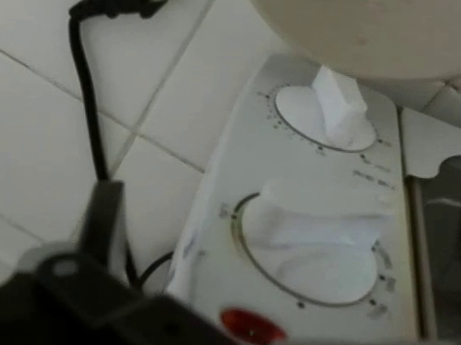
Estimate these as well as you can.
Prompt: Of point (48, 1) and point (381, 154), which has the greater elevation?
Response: point (381, 154)

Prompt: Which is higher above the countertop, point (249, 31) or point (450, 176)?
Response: point (450, 176)

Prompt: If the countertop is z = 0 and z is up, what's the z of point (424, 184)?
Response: 7 centimetres

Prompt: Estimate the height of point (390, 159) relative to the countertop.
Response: 7 centimetres

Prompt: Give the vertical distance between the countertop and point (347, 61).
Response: 6 centimetres

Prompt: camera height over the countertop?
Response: 28 centimetres

